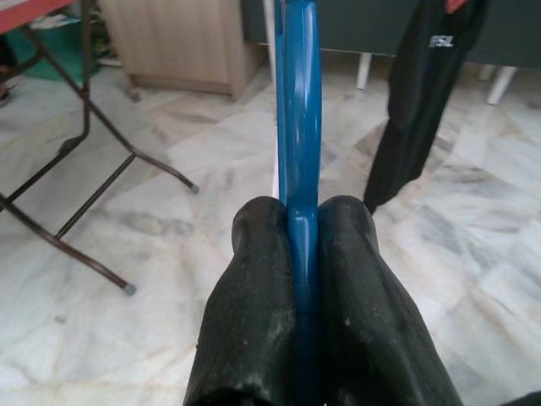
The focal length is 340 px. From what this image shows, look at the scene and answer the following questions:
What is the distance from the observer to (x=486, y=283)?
884 millimetres

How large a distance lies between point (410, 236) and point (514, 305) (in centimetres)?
29.6

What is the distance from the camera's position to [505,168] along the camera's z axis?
117.5 cm

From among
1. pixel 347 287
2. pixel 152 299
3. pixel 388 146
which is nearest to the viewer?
pixel 347 287

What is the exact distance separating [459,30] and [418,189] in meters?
0.595

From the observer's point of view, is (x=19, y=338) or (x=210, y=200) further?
(x=210, y=200)

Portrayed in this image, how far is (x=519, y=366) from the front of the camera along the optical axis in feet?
2.465

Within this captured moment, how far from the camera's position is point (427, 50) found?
1.797 ft

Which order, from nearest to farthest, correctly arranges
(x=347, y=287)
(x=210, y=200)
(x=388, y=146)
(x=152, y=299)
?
(x=347, y=287) → (x=388, y=146) → (x=152, y=299) → (x=210, y=200)

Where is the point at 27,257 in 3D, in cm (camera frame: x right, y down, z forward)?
(-72.2, 15.5, 100.5)

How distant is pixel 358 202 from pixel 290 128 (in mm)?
28

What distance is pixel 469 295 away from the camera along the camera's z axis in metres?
0.865

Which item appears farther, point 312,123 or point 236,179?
point 236,179

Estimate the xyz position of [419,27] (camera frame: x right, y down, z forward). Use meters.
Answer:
(0.227, -0.269, 0.508)

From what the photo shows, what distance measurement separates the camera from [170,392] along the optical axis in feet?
2.439

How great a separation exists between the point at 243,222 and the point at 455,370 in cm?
86.9

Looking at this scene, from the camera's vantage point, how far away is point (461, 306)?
2.775 feet

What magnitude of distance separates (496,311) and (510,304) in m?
0.047

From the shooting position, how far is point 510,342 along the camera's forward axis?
78.7cm

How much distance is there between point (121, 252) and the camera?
99.4 centimetres

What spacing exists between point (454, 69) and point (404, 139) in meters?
0.167

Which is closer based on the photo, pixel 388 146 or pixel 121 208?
pixel 388 146

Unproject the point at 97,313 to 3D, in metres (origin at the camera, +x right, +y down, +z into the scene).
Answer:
(-0.447, 0.281, 0.877)
